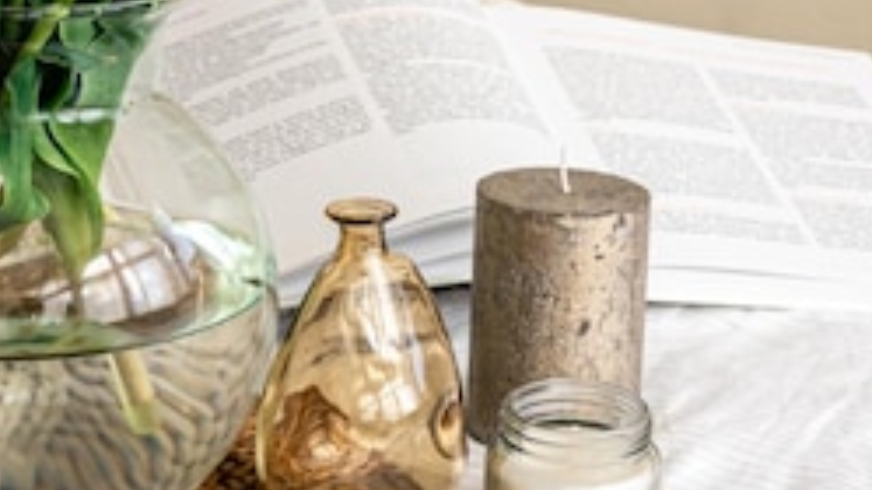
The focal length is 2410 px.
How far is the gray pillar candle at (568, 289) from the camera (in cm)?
102.0
